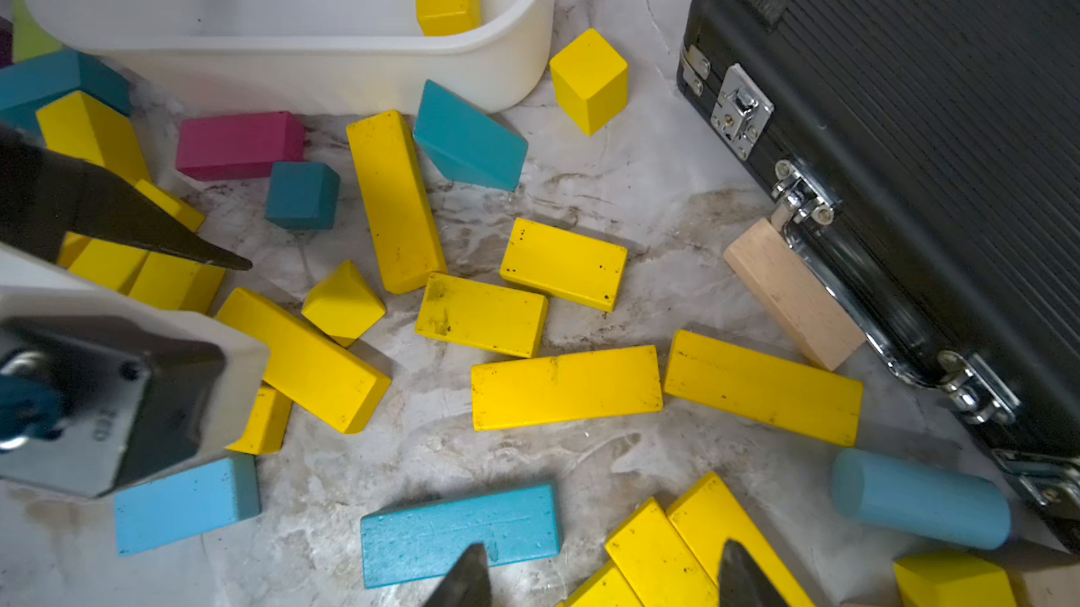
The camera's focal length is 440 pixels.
From the camera's view, would pushing the yellow bar at 599,384 on its right side make it slide toward the small teal cube at 301,201?
Yes.
If a robot misplaced the small teal cube at 301,201 onto the yellow bar at 599,384's location, which direction in the image fixes it, right or left?
Left.
